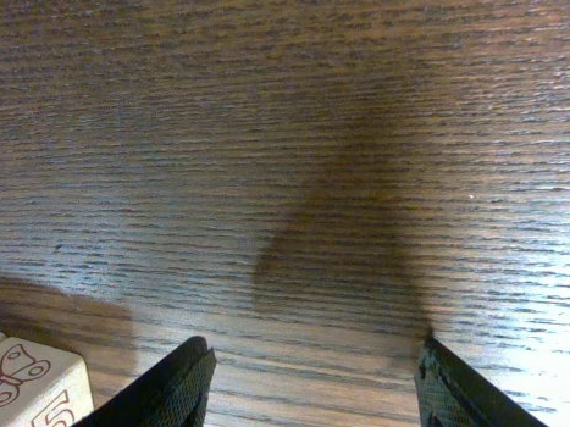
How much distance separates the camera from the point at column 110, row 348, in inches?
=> 5.0
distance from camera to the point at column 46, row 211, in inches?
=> 4.6
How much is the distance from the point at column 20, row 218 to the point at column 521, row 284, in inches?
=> 5.3
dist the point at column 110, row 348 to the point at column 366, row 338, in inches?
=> 3.2
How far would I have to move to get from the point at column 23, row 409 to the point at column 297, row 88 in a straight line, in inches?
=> 4.4
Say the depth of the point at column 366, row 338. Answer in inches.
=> 3.9
